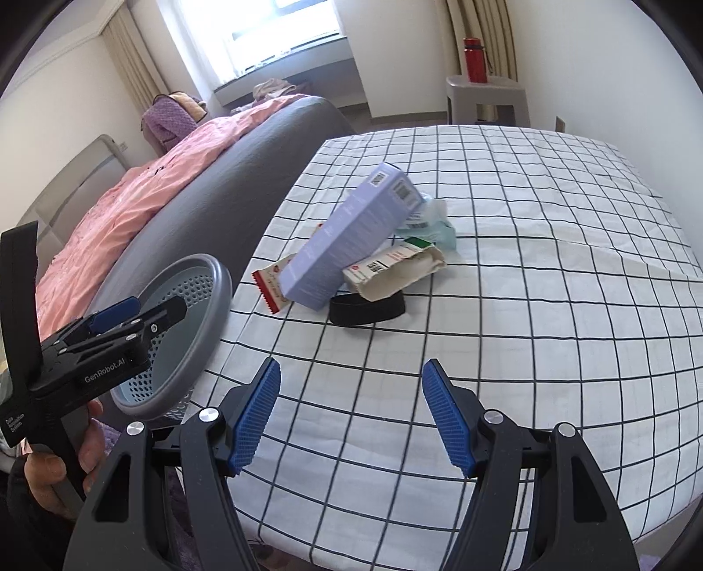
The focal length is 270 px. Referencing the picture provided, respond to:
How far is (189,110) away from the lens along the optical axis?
53.25 inches

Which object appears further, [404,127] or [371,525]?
[404,127]

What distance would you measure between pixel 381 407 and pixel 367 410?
11mm

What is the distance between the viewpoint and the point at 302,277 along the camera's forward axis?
0.758 ft

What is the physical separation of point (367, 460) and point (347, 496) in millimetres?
33

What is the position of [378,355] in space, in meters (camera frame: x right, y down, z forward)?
(0.022, 0.051, 0.221)

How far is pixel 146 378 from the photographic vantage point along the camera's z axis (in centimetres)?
34.9

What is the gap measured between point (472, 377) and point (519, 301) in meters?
0.085

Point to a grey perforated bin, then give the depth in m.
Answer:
(211, 316), 0.269 m

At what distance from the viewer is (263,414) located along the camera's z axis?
9.4 centimetres

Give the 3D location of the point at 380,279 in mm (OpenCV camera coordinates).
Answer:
(23, -12, 219)

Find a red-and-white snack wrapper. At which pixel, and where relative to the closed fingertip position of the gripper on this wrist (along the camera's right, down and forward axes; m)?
[273, 286], offset (-0.082, -0.045, 0.139)

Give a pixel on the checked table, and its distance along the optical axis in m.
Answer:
[527,308], 0.203 m

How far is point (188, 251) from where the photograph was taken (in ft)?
1.627

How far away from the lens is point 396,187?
0.684 ft

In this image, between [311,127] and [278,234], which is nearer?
[278,234]

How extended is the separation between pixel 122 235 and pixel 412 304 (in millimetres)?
684

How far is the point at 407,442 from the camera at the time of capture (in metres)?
0.171

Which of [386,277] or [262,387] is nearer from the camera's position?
[262,387]

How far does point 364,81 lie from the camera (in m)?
1.474

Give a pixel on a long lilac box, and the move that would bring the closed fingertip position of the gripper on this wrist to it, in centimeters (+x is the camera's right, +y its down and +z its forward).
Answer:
[347, 237], offset (-0.5, -8.4, 9.5)

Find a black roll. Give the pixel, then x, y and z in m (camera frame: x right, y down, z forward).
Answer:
(367, 310), at (0.013, 0.013, 0.219)
